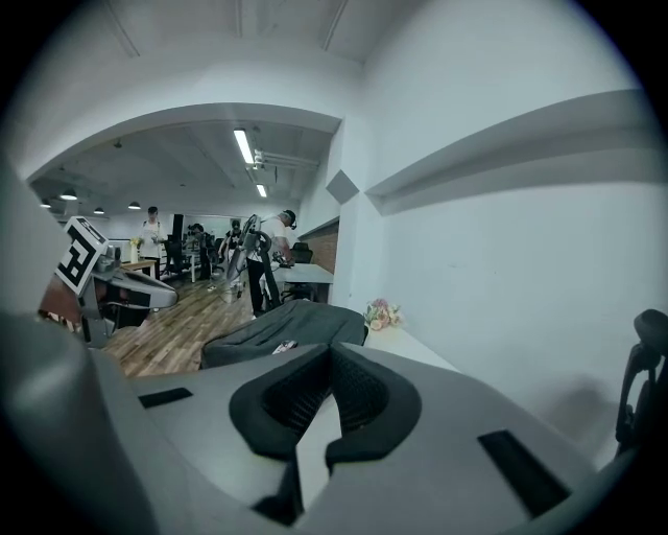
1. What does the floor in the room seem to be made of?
Wood or wood-look planks
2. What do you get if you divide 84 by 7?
Dividing 84 by 7 gives 12.
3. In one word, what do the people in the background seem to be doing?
Working
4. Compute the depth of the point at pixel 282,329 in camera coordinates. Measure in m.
0.449
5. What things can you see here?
There are several people, some desks, a bunch of flowers, a dark fabric item, ceiling lights and a black-and-white marker.
